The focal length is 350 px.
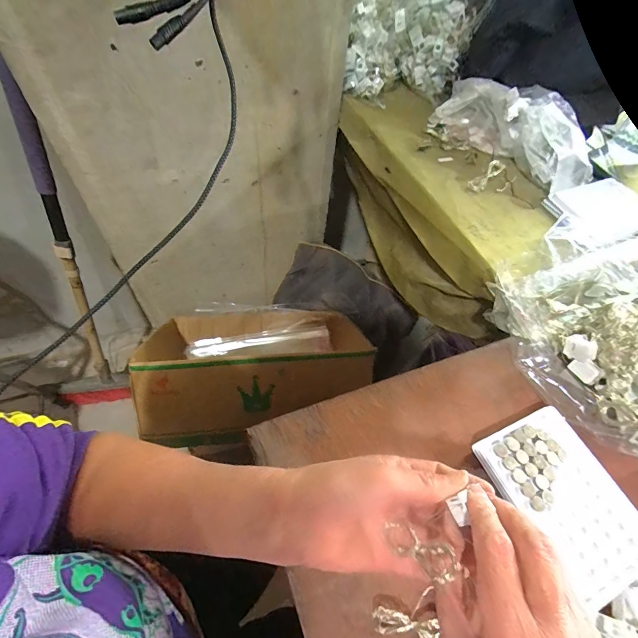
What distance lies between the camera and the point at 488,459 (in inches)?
12.23

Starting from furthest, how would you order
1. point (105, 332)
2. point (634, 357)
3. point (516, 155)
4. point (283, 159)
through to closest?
point (105, 332) > point (283, 159) > point (516, 155) > point (634, 357)

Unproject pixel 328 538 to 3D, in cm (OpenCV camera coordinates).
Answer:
(0.6, 13.6, 21.7)

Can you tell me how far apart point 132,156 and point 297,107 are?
0.288 m

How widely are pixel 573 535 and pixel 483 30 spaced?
70.1 cm

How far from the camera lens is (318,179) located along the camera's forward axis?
2.406ft

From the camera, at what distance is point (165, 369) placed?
59.0 cm

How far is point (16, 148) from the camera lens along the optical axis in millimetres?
690

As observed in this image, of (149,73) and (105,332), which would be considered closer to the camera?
(149,73)

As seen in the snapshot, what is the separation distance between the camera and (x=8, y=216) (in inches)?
31.90

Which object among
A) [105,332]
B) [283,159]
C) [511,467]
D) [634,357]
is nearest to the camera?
[511,467]

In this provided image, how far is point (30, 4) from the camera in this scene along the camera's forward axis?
0.426m

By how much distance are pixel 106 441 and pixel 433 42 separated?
0.754m

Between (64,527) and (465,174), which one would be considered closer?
(64,527)

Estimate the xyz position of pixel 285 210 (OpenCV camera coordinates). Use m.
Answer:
(-0.074, -0.238, 0.769)

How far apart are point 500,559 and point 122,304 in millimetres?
1208

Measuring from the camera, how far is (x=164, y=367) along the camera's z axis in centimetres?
58.9

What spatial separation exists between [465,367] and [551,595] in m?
0.228

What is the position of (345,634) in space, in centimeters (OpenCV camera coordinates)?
(1.9, 22.4, 25.0)

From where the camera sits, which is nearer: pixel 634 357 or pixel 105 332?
pixel 634 357

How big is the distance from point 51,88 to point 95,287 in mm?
750

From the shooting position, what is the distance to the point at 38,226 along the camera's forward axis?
0.838 m

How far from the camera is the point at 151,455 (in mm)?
265
